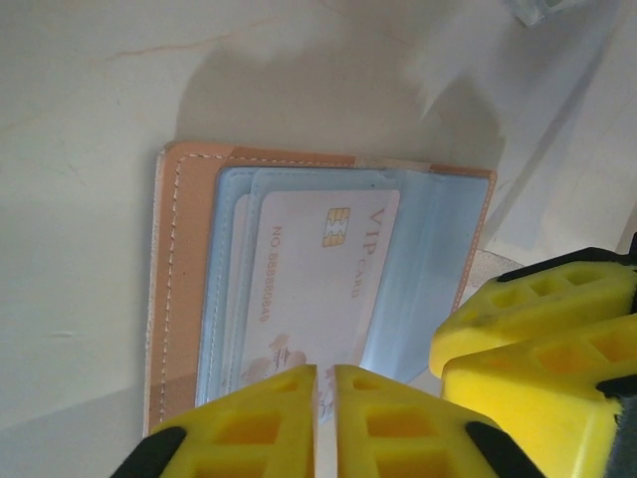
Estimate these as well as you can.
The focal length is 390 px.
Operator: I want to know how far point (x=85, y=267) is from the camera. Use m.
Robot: 0.080 m
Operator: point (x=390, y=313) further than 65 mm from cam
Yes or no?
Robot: Yes
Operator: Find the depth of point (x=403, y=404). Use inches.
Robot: 2.8 in
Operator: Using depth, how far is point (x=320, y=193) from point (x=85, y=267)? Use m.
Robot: 0.058 m
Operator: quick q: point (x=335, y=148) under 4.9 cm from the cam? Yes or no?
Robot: No
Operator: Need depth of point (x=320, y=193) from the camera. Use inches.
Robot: 4.1 in
